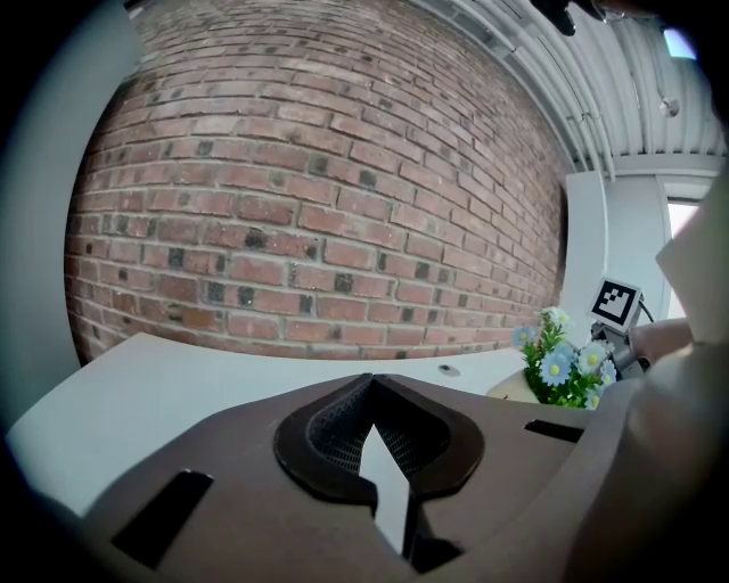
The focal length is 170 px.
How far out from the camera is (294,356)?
0.354 meters

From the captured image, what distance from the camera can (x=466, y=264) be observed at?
18.61 inches

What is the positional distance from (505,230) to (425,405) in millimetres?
711

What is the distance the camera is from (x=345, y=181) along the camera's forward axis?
32.3cm

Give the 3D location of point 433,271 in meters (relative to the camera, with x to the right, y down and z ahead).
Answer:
(0.170, -0.051, 0.436)

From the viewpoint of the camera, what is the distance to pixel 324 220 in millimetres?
325

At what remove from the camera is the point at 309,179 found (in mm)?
299

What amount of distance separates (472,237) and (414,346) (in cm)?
36.8

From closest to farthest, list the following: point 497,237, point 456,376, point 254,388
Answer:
point 254,388
point 456,376
point 497,237

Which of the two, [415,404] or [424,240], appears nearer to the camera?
[415,404]

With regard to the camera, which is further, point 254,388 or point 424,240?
point 424,240

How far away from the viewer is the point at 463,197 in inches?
16.85

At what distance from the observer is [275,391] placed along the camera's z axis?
23.3cm

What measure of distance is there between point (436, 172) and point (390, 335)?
17.56 inches

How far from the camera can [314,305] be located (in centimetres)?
35.1

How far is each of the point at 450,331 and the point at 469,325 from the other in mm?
92

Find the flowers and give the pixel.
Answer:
(564, 364)

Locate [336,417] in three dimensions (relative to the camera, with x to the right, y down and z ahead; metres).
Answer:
(-0.015, 0.059, 0.070)
